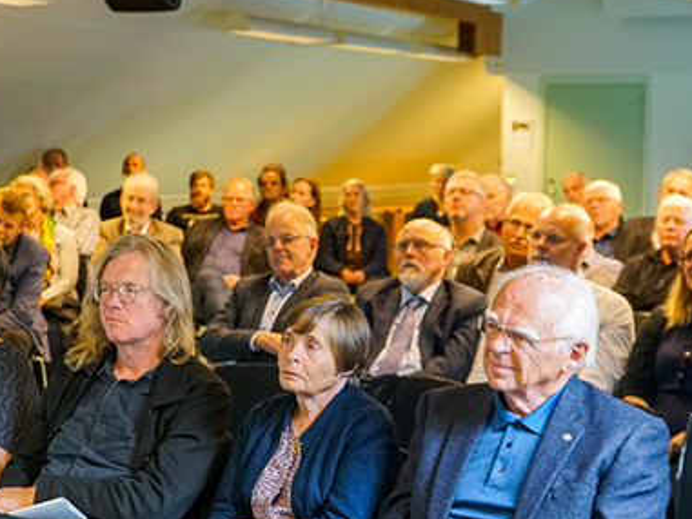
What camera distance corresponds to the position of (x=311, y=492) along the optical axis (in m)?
3.38

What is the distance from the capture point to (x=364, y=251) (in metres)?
9.51

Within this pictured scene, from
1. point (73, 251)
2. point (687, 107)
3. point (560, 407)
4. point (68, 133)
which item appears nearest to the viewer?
point (560, 407)

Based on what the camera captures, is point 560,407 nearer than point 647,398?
Yes

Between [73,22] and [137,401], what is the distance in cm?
773

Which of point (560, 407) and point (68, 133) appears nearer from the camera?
point (560, 407)

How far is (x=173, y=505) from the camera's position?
348 cm

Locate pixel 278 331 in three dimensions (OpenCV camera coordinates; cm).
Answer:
(-26, 27, 589)

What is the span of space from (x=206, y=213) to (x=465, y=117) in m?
6.96

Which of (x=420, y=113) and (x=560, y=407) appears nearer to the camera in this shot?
(x=560, y=407)

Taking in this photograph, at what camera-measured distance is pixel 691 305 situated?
5.00 metres

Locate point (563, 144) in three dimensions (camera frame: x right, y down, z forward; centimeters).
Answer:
(228, -121, 1666)

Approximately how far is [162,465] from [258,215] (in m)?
8.77

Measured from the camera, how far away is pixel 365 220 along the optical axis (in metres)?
9.66

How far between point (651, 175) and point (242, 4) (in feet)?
16.8

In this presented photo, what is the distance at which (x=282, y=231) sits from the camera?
5.99 meters

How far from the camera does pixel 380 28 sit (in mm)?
15097

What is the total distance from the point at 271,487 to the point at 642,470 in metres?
0.84

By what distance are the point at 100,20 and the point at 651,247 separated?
16.7 feet

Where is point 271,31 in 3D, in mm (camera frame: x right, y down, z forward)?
(-570, -1738, 11885)

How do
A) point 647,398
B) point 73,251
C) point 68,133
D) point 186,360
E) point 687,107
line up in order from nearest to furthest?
point 186,360, point 647,398, point 73,251, point 68,133, point 687,107

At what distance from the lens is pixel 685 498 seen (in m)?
4.00

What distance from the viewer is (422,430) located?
10.7 ft
